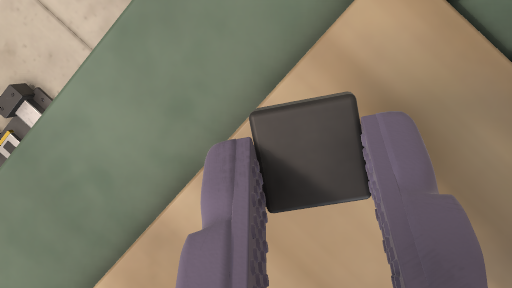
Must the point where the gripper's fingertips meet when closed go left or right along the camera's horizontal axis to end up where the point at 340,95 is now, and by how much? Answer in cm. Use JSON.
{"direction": "right", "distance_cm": 1.8}

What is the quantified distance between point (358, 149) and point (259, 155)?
0.074ft

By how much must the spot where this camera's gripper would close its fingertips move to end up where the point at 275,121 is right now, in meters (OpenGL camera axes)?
(0.003, 0.009, 0.007)

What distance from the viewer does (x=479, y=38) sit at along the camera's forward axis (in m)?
0.181

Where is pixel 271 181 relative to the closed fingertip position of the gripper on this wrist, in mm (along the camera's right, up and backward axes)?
(2, -5, 4)

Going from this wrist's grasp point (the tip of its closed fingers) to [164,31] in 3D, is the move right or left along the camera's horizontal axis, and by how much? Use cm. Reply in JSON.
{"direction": "left", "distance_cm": 4.0}

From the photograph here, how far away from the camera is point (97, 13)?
1082mm

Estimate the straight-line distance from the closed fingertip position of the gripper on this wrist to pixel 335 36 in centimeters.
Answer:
8.6

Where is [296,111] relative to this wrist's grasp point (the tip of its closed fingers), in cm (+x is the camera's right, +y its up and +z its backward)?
(0.8, 1.1, 0.8)

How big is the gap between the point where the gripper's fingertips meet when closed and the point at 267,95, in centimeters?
9.0

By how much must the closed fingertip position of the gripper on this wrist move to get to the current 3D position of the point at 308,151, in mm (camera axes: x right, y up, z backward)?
(11, 2, 6)

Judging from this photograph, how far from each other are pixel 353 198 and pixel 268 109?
2.8 centimetres

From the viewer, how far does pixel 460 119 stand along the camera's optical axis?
187mm

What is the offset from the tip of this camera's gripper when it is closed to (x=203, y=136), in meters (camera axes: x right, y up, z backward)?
(-0.024, 0.007, -0.094)

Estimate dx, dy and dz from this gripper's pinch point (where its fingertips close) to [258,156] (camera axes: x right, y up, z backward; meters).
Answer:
(-0.001, 0.001, 0.004)

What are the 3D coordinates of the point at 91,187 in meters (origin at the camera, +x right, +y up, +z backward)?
(-0.075, -0.020, -0.223)

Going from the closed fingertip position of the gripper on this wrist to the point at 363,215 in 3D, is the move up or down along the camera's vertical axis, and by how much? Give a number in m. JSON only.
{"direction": "down", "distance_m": 0.025}

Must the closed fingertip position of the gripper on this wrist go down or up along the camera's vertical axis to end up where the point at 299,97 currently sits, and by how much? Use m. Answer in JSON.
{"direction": "up", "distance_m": 0.022}

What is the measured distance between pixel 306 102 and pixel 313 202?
0.023m

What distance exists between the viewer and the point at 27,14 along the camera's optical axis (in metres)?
1.101
